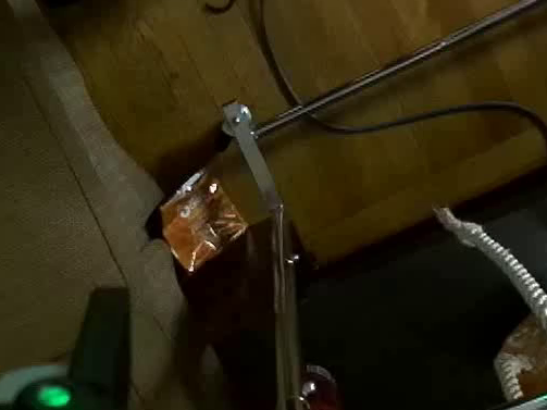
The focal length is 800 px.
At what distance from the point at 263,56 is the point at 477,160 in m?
0.38

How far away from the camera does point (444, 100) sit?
129.6cm

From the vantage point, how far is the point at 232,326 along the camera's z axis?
1.09 meters

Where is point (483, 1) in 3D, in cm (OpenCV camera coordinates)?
(31.3, -30.7, 125.9)

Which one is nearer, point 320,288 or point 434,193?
point 320,288

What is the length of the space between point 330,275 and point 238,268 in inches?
11.88

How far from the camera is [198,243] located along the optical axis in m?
1.28

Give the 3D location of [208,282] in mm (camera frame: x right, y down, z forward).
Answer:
(-102, 120, 1229)

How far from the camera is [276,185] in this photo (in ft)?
4.34

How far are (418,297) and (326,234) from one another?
45.3 cm

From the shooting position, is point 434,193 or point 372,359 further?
point 434,193

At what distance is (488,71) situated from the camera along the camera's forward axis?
128.8 cm

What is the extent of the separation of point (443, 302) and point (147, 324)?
362 mm

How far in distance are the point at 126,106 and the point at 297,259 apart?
47.5 centimetres

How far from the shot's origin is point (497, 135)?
1310 mm

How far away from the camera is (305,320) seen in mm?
900

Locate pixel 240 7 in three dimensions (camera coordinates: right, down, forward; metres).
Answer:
(-0.053, -0.309, 1.261)

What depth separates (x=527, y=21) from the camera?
127.1 cm

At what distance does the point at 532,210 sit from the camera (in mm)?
878

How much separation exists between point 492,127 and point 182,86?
1.625 ft

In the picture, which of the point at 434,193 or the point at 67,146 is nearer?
the point at 67,146
